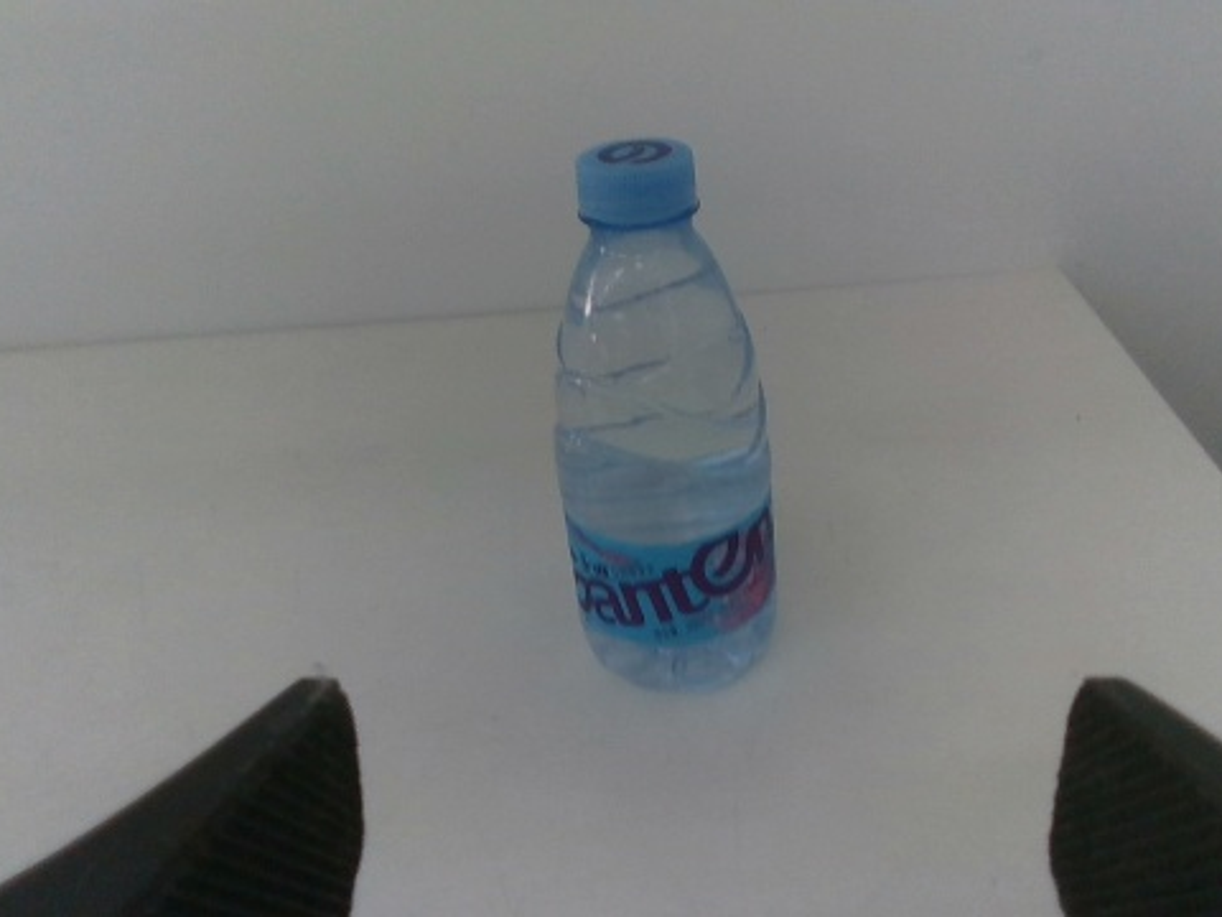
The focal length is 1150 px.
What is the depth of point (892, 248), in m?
0.633
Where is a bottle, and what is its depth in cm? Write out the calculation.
Pixel: (660, 398)
Opposite edges: (651, 140), (671, 690)
Size in pixels = sqrt((671 - 651)^2 + (690 - 140)^2) = 550 px
True size ≈ 16.6 cm
Distance from the camera = focal length * true size / size in pixels = 1150 * 16.6 / 550 = 34.7 cm
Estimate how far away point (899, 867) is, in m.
0.304
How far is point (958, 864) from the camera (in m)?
0.303
